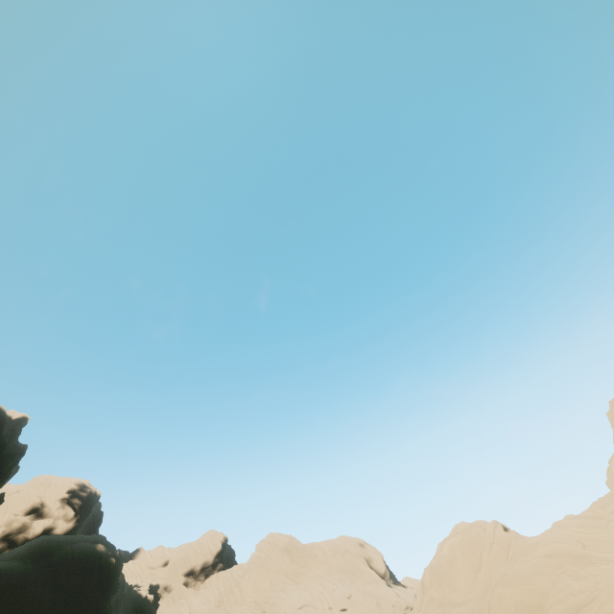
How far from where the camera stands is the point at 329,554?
73.0 m

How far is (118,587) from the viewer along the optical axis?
34.6 metres

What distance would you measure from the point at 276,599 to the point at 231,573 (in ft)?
62.7

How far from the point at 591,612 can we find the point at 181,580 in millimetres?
99882

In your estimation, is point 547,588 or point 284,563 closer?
point 547,588

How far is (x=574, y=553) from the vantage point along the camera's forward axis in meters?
14.9

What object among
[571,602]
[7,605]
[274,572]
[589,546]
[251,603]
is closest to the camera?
[571,602]

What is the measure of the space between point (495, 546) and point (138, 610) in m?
53.8

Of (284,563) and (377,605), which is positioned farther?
(284,563)

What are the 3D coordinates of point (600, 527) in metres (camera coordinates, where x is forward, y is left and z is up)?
(18.44, -17.60, -13.22)

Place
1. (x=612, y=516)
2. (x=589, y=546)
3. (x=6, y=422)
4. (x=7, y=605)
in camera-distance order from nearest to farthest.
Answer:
(x=589, y=546) < (x=612, y=516) < (x=7, y=605) < (x=6, y=422)

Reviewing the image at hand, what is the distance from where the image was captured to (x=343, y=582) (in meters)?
65.3

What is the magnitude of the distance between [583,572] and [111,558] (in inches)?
1730

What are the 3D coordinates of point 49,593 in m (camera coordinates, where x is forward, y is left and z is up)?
(28.84, 24.20, -26.91)

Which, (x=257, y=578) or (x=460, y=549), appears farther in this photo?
(x=257, y=578)

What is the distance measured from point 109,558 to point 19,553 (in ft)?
33.7

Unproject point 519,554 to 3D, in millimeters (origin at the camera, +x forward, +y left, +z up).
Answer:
(17203, -11908, -13843)

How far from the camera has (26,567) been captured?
31.4 meters

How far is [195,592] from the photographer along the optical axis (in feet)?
251

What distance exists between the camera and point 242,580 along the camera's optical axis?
7500 cm

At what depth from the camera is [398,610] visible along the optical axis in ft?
188

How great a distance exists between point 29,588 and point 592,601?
43584 millimetres

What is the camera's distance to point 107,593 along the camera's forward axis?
32156 millimetres
